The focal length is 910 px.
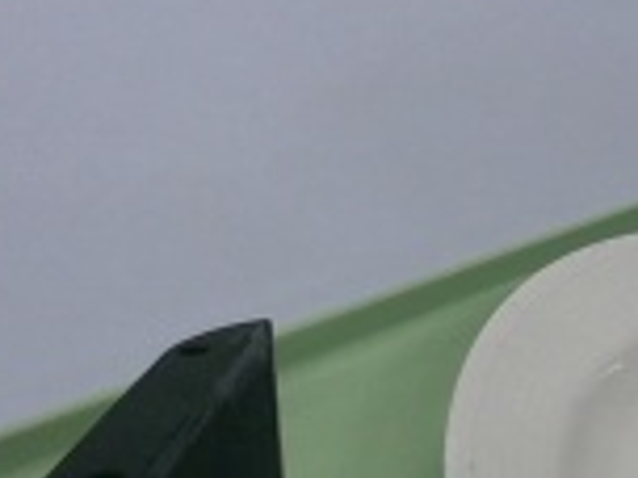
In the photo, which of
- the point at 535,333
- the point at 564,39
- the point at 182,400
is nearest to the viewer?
the point at 182,400

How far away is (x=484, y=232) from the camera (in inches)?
12.61

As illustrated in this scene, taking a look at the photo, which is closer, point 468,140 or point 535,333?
point 535,333

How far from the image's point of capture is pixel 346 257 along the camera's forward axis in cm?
30.1

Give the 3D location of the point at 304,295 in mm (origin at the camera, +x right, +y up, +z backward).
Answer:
(-3, -18, -285)

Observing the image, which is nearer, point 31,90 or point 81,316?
point 81,316

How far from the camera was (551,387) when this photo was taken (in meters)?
0.227

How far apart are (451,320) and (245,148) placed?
4.11 inches

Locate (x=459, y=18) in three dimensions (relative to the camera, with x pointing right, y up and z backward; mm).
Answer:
(69, 106, -442)

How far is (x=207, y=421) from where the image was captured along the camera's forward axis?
7.9 centimetres

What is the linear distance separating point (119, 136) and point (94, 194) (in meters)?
0.033

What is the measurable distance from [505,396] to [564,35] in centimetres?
28.0

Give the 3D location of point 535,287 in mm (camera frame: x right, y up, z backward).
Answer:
(60, -13, -248)

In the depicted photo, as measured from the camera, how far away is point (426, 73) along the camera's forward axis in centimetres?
39.7

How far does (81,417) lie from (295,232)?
4.02 inches

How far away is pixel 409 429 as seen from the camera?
0.246 meters

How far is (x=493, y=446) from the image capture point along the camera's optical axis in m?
0.207

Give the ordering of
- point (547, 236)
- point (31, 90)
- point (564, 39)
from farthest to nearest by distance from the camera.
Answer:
1. point (564, 39)
2. point (31, 90)
3. point (547, 236)

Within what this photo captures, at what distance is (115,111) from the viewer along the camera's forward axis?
1.124 feet

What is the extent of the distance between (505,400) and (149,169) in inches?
6.12

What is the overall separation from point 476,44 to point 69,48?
0.574 ft

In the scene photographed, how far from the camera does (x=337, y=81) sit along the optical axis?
382 mm

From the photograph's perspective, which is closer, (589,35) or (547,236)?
(547,236)
